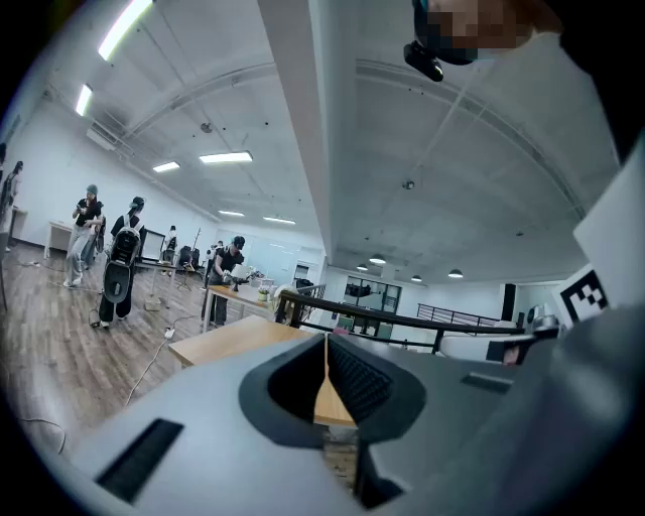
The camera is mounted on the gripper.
For this image, determine the depth of pixel (321, 251). A rough figure will do.
19 ft
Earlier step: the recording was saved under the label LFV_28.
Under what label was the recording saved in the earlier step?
The recording was saved under the label LFV_28.
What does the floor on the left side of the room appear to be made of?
Wood or wood-look planks
Looking at this photo, is the desk seen at (217, 342) or pixel (240, 218) farther from where the picture was taken?
pixel (240, 218)
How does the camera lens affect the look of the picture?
The view is strongly curved like a fisheye, with dark, rounded corners.
how far is it the desk seen at (217, 342) to pixel (316, 259)
A rough figure will do.
17 ft
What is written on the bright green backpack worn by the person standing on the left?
The backpack that person is wearing is not bright green; it is dark, mostly black.
